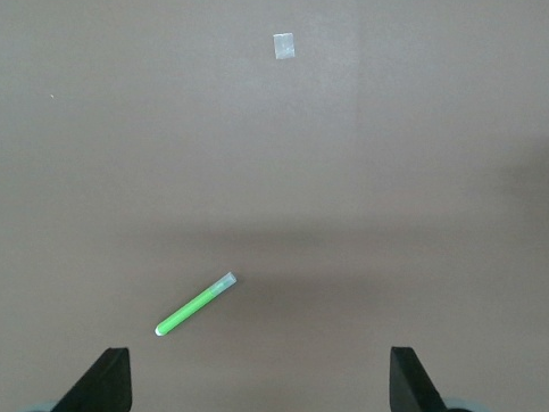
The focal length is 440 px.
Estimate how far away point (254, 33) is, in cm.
54.2
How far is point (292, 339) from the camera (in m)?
0.604
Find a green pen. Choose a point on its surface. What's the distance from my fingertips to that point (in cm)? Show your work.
Where the fingertips would meet: pixel (261, 357), depth ≈ 16.4 cm
Green pen: pixel (169, 322), depth ≈ 59.4 cm
Forward = object depth − fingertip depth = 59.4 − 16.4 = 43.0 cm
Right of the fingertips ≈ -15.1 cm
Down from the fingertips ≈ 11.6 cm
Distance = √(forward² + right² + down²) = √(43.0² + (-15.1)² + 11.6²) = 47.0 cm
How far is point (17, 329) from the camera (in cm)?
61.3
